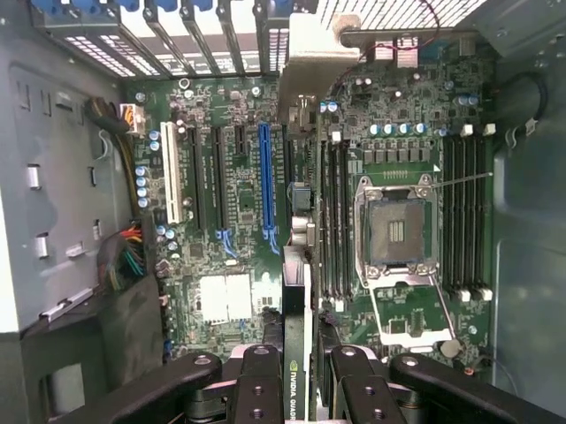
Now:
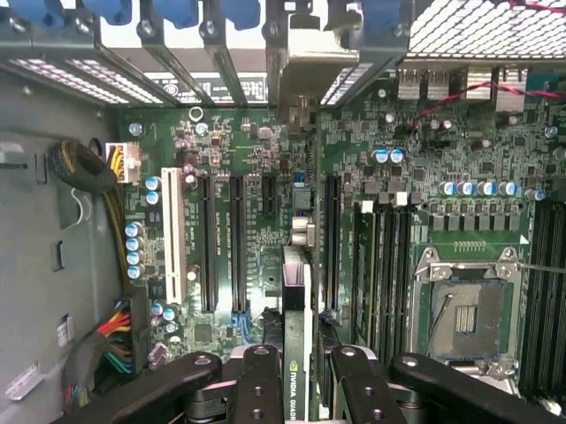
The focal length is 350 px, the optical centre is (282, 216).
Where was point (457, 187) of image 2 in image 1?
[382, 129]
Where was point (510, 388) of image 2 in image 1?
[433, 283]
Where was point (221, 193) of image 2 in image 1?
[205, 142]
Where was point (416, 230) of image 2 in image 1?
[353, 164]
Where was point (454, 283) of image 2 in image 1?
[384, 203]
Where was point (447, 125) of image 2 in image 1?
[368, 82]
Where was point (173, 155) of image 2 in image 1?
[169, 115]
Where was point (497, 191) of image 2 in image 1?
[412, 131]
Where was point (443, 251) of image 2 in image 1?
[375, 179]
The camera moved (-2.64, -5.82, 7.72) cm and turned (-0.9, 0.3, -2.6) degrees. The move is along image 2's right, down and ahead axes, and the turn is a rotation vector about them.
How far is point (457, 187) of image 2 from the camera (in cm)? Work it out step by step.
Match in image 1: (382, 129)
Lens distortion: small
Without the rotation = (382, 129) rotated by (0.9, -0.3, 2.6) degrees = (384, 128)
Disparity in x = 384 - 457 = -73 px
Pixels from centre = 384 - 282 = 102 px
Depth = (focal length * move right - pixels from centre * move ahead) / disparity = (350 * (-2.64) - 102 * 7.72) / (-73) = (-924 - 787.44) / (-73) = -1711.44 / (-73) = 23.4 cm
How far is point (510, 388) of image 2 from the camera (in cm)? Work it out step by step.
Match in image 1: (433, 283)
Lens distortion: small
Without the rotation = (433, 283) rotated by (0.9, -0.3, 2.6) degrees = (427, 284)
Disparity in y = 284 - 388 = -104 px
Pixels from centre = 284 - 216 = 68 px
Depth = (focal length * move down - pixels from centre * move ahead) / disparity = (350 * (-5.82) - 68 * 7.72) / (-104) = (-2037 - 524.96) / (-104) = -2561.96 / (-104) = 24.6 cm
